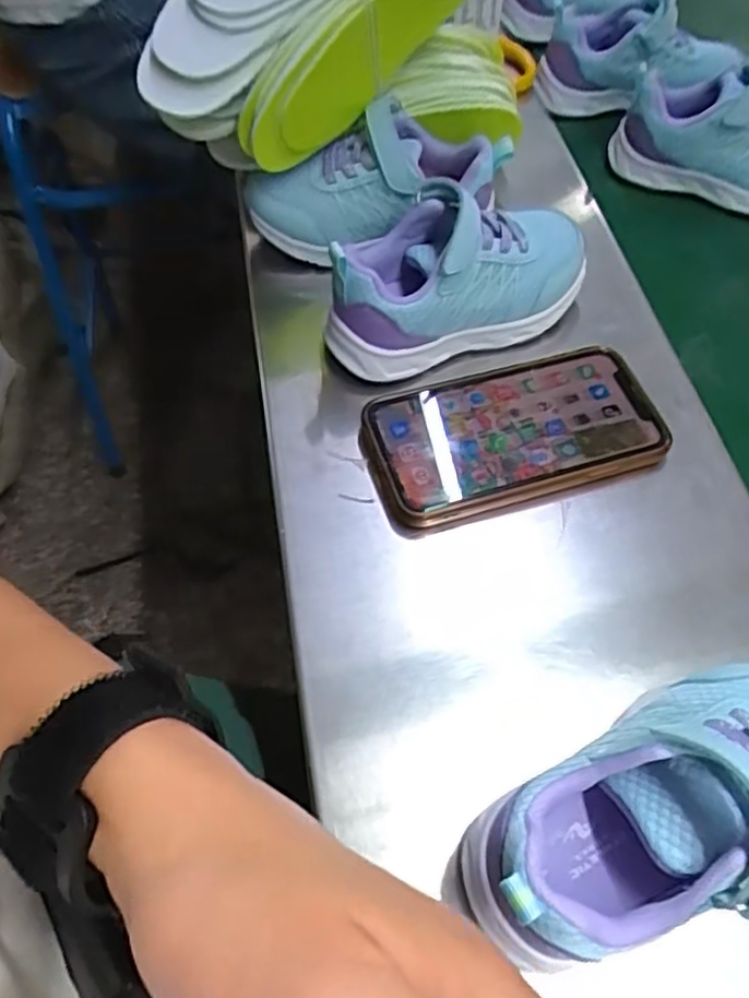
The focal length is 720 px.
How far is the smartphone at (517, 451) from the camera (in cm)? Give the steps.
Opposite edges: (369, 474), (649, 399)
True size parallel to the image plane ≈ 15.4 cm
Size in the image = √((649 - 369)² + (474 - 399)²) = 290 px
Depth = focal length × true size / size in the image = 720 × 15.4 / 290 = 38.2 cm
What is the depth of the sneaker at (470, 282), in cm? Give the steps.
Opposite edges: (326, 322), (583, 243)
True size parallel to the image plane ≈ 14.8 cm
Size in the image = √((583 - 326)² + (322 - 243)²) = 269 px
Depth = focal length × true size / size in the image = 720 × 14.8 / 269 = 39.6 cm
